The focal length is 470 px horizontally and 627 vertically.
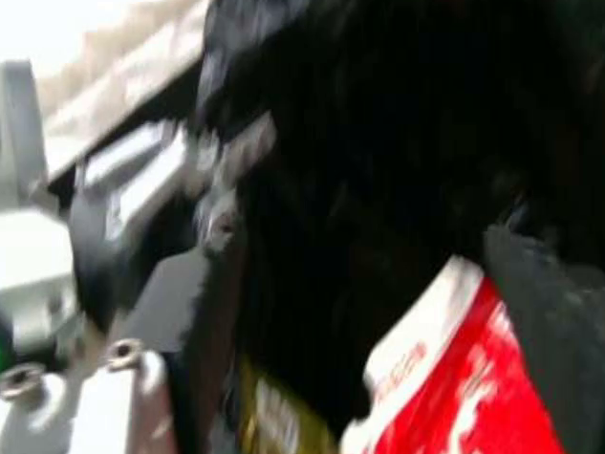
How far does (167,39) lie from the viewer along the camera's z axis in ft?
1.790

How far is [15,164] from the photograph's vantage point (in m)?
0.182

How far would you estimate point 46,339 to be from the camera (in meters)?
0.183

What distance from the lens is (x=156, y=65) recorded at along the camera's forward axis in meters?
0.552

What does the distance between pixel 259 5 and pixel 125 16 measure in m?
0.353

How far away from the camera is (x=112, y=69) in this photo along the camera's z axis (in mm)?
526

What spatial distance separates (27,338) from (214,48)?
0.402 ft

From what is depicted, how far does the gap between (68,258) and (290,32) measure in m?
0.121

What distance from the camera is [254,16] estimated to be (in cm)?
22.0

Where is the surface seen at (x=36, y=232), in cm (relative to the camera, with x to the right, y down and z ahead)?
(-10.3, 0.2, 18.6)

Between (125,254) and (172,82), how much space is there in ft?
1.373

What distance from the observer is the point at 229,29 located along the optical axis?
8.72 inches

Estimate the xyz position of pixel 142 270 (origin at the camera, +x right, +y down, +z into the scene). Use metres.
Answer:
(-0.067, 0.014, 0.200)

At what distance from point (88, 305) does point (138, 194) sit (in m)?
0.043

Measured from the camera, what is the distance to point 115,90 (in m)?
0.538

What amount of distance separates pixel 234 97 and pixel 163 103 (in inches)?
15.49

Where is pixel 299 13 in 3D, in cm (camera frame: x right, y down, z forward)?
(-0.1, -7.4, 22.0)

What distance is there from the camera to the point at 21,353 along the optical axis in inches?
7.15
